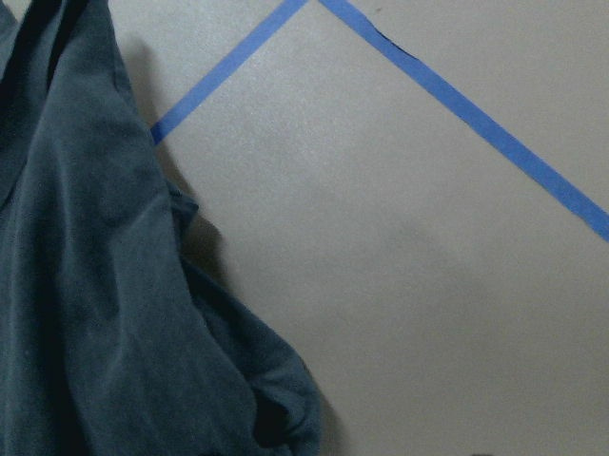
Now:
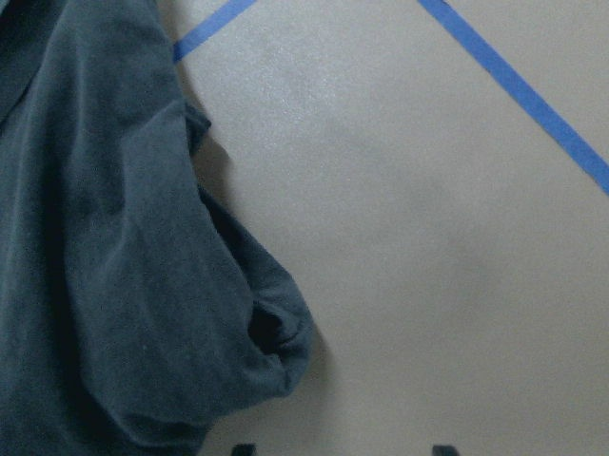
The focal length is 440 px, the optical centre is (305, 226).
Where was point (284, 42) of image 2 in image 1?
[262, 112]
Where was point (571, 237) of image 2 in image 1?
[569, 283]
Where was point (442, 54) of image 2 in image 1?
[418, 109]
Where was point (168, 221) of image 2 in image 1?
[165, 330]
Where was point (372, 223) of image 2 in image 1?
[369, 287]
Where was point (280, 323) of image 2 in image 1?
[286, 412]
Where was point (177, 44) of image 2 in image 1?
[157, 125]
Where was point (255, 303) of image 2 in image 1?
[259, 393]
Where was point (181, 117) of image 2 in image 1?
[167, 213]
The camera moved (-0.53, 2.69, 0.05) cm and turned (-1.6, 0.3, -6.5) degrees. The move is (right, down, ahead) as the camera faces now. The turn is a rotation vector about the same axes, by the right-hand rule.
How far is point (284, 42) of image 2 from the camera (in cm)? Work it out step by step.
Same point in image 1: (262, 112)
Lens distortion: small
Corrected for the turn = (262, 112) rotated by (1.6, -0.3, 6.5) degrees = (273, 94)
Disparity in y = 94 - 42 = 52 px
Pixels from centre = 94 - 226 = -132 px
Depth = (focal length × move down - pixels from centre × move ahead) / disparity = (440 × 2.69 - (-132) × 0.05) / 52 = (1183.6 - (-6.6)) / 52 = 1190.2 / 52 = 22.9 cm
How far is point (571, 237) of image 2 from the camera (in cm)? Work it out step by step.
Same point in image 1: (569, 283)
Lens distortion: small
Corrected for the turn = (569, 283) rotated by (1.6, -0.3, 6.5) degrees = (557, 300)
Disparity in y = 300 - 237 = 63 px
Pixels from centre = 300 - 226 = 74 px
Depth = (focal length × move down - pixels from centre × move ahead) / disparity = (440 × 2.69 - 74 × 0.05) / 63 = (1183.6 - 3.7) / 63 = 1179.9 / 63 = 18.7 cm
